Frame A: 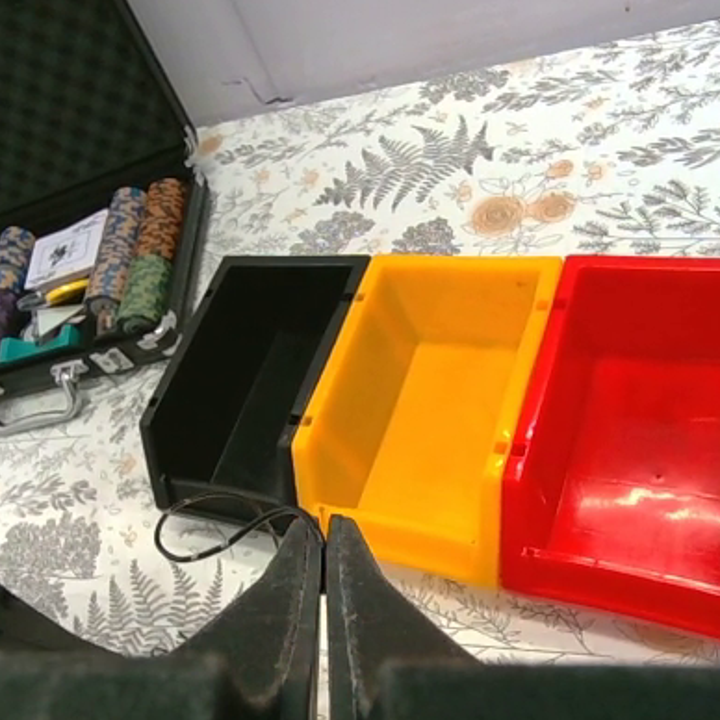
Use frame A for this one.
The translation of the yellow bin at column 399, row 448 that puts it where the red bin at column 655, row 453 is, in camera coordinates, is 13.7 cm right, 0.3 cm down and 6.7 cm back.
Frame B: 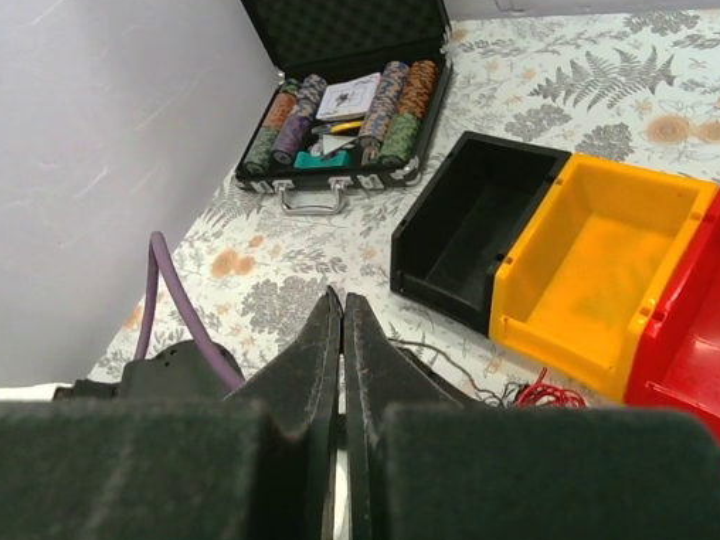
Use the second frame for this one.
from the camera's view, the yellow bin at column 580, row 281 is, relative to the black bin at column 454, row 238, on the right.
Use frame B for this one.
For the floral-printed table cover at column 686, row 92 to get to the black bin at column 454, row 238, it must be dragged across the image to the left.
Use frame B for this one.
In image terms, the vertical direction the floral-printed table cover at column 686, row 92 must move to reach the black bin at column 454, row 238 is down.
